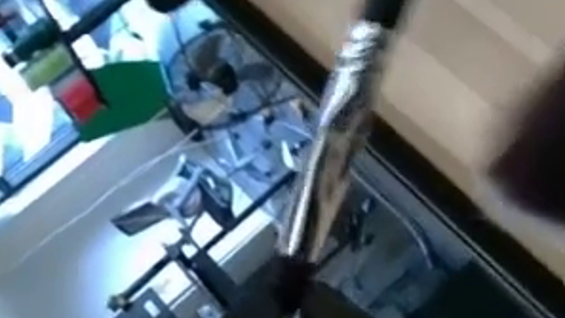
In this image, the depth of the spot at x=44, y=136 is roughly 463 cm.
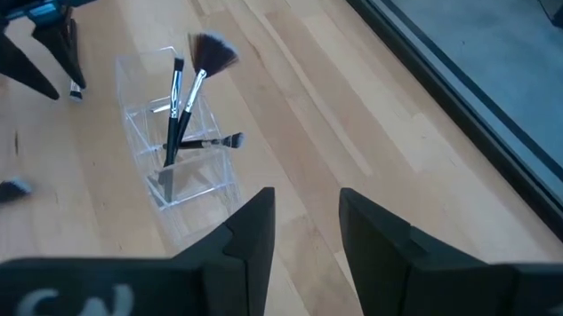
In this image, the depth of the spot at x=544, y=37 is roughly 206 cm.
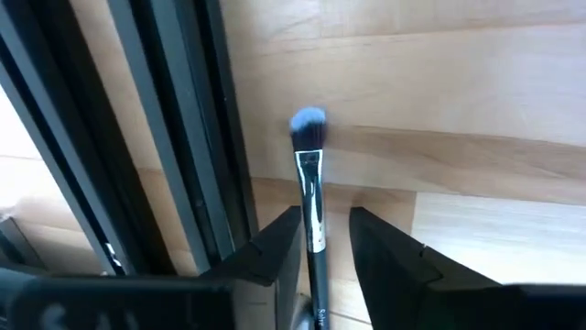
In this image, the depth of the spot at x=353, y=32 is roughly 7 cm.
